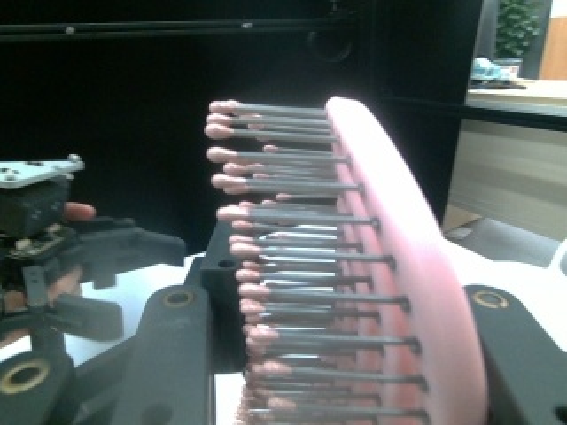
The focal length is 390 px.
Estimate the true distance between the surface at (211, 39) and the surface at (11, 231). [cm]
That's roughly 118 centimeters.
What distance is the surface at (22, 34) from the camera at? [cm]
Its depth is about 101 centimeters.
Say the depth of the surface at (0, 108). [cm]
105 centimeters from the camera.
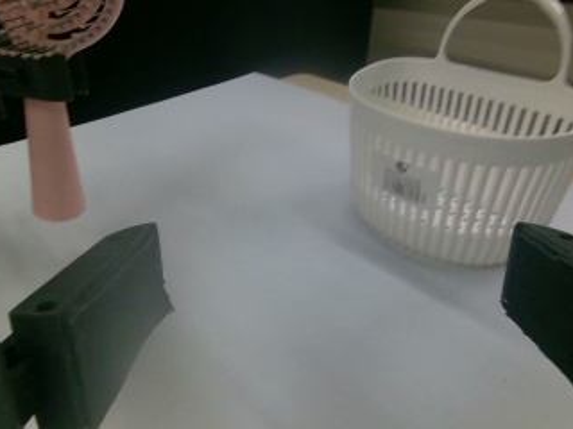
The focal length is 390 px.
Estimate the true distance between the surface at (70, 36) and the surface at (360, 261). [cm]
That's roughly 22 centimeters.
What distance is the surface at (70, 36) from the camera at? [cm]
Its depth is about 20 centimeters.
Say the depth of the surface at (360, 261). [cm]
27 centimeters from the camera.
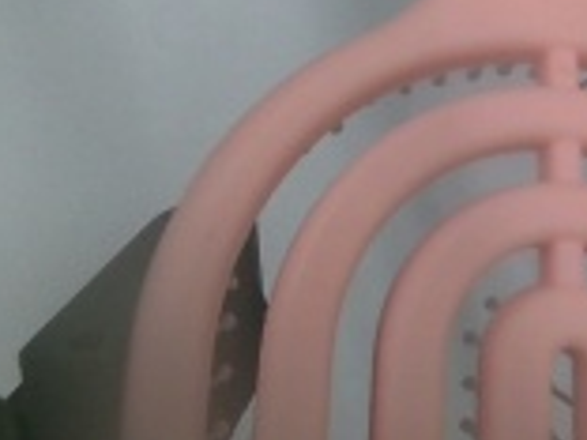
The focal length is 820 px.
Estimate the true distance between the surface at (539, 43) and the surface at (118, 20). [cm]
That's roughly 16 centimeters.
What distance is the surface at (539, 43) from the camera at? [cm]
Its depth is about 7 centimeters.
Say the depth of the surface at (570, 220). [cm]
6 centimeters from the camera.
